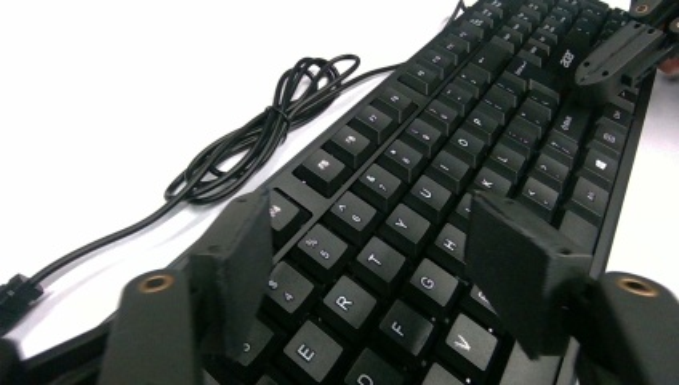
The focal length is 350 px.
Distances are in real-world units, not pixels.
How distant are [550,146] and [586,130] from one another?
0.039m

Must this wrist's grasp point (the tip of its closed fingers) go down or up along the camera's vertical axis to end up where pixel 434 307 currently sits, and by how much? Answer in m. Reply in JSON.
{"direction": "down", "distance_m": 0.031}

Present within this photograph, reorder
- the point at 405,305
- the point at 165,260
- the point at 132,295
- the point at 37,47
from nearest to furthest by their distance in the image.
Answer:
the point at 132,295
the point at 405,305
the point at 165,260
the point at 37,47

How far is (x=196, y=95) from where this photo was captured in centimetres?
19.2

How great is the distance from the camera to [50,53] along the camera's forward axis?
0.199m

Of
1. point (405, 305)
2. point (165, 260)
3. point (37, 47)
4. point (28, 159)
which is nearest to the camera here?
point (405, 305)

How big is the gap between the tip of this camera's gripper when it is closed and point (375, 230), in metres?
0.024

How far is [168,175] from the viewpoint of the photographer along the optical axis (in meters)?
0.159

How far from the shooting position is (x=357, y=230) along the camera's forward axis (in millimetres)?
129

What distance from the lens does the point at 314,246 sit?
123mm

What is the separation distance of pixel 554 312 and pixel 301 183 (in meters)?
0.097

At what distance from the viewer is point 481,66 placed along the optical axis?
201mm

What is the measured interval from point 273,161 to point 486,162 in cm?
10.0

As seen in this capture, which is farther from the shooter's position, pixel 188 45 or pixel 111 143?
pixel 188 45

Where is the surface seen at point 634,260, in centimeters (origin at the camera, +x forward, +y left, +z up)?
(15.9, -13.6, -3.1)

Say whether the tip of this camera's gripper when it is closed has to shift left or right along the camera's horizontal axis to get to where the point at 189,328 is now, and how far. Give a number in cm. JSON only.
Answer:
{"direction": "left", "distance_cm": 3.3}

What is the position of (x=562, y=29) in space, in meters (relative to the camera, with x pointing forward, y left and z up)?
(0.244, -0.158, 0.115)

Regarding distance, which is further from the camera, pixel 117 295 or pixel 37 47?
pixel 37 47

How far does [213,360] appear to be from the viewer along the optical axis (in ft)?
0.303

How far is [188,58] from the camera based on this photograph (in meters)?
0.211

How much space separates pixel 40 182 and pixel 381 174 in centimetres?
14.7

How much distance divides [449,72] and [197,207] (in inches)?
6.02

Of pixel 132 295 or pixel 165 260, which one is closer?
pixel 132 295

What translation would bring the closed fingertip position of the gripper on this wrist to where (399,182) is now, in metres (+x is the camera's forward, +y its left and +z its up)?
(0.031, -0.015, 0.012)

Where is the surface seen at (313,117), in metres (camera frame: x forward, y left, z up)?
(0.189, 0.014, 0.041)

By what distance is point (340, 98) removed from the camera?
0.203 m
